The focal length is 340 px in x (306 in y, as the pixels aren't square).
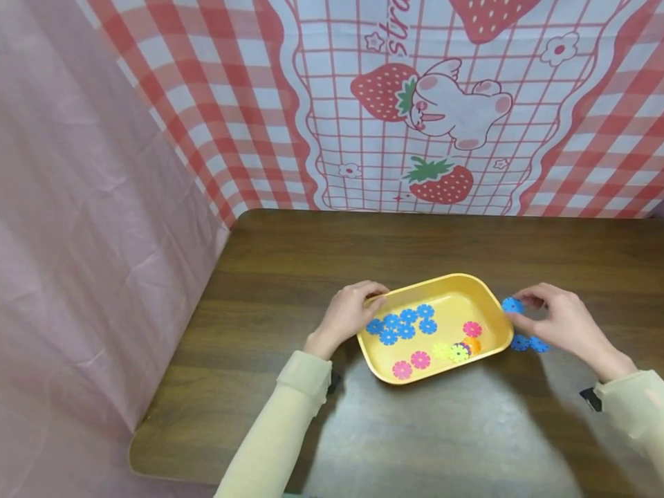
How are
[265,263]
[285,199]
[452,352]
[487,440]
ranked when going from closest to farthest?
[487,440]
[452,352]
[265,263]
[285,199]

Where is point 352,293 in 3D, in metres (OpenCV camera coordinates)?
(0.033, 0.078, 0.531)

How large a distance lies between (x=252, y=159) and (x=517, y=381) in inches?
26.27

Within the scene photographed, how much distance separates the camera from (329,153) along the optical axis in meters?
0.650

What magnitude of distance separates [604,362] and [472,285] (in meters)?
0.251

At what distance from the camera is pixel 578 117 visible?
511 millimetres

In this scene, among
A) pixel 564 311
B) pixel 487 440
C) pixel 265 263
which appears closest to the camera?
pixel 564 311

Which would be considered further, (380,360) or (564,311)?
(380,360)

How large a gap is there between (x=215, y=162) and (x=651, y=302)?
35.16 inches

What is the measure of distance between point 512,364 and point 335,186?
512 millimetres

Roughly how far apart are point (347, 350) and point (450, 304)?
21.0 cm

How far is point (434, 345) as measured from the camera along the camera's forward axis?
0.572 m

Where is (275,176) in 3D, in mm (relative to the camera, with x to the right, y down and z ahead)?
(-121, -175, 746)

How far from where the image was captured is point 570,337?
1.310ft

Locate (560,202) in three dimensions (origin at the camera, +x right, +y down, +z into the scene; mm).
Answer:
(493, -111, 680)

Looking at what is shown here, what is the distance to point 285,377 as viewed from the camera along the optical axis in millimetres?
467

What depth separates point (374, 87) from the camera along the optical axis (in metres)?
0.515

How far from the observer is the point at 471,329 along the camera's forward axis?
58.1 cm

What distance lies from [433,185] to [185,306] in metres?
0.549

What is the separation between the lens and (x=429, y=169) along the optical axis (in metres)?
0.640

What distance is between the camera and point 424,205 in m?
0.744

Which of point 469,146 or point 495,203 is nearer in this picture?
point 469,146
